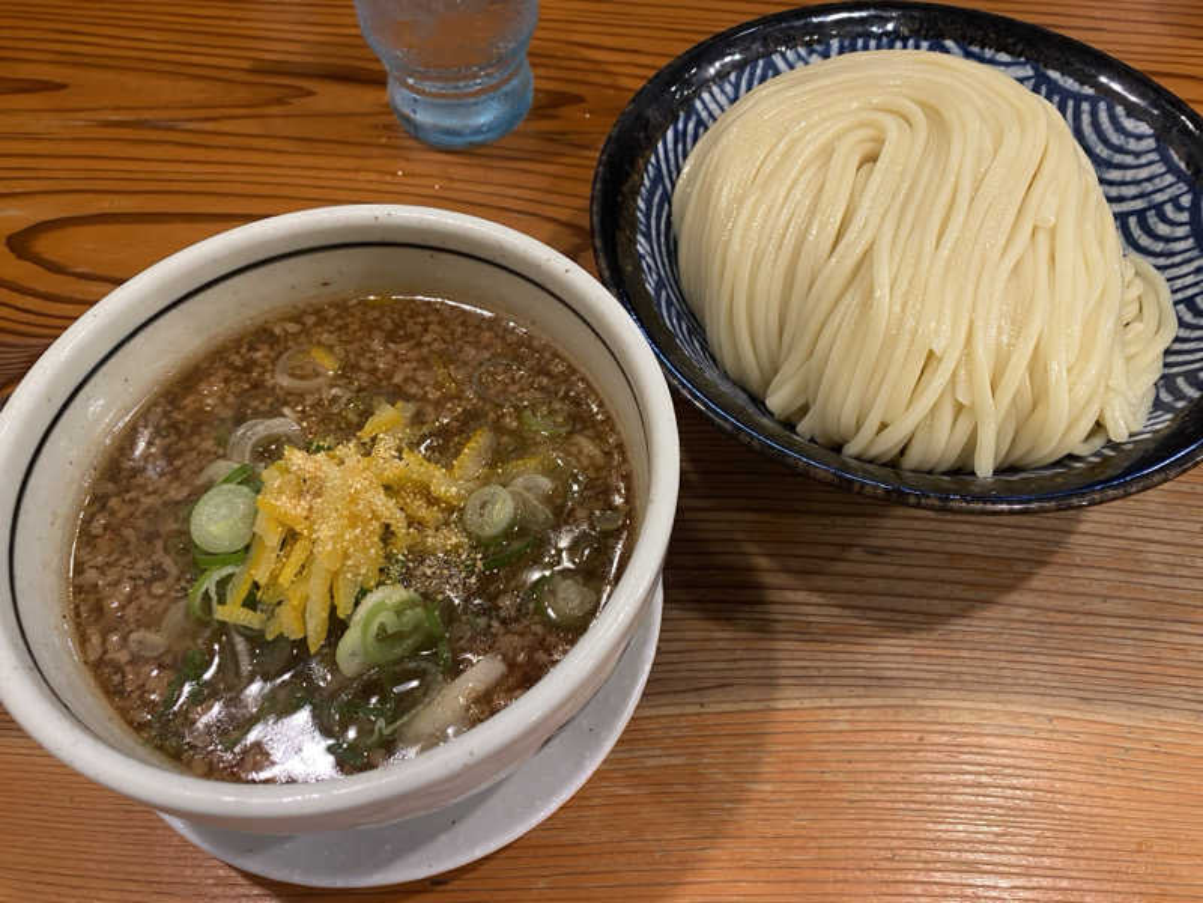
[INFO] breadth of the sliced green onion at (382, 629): 0.016 meters
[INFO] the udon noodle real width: 0.154 meters
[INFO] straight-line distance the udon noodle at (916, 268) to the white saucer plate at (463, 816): 0.199 meters
